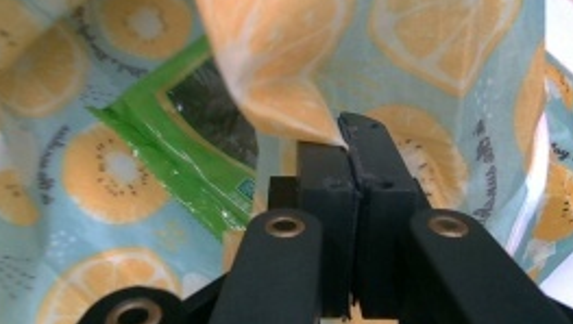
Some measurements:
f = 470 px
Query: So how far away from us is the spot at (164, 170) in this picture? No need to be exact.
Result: about 19 cm
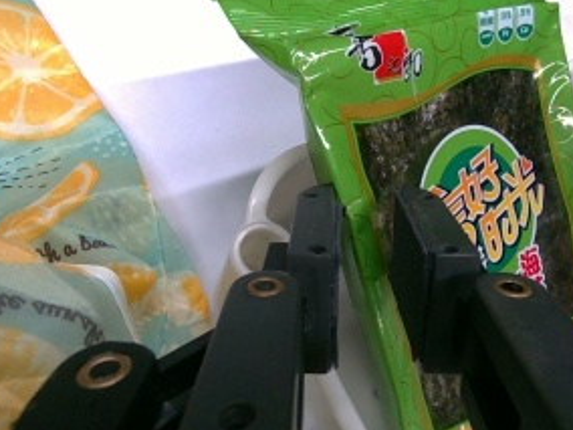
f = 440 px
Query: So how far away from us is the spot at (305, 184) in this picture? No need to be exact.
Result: about 12 cm
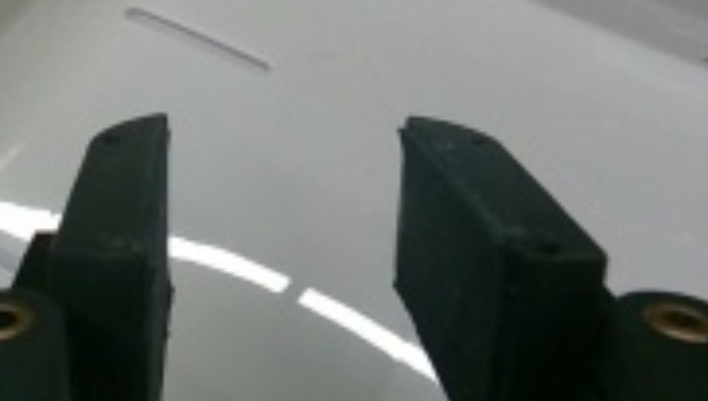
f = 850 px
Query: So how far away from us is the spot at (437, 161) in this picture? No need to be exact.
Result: about 9 cm
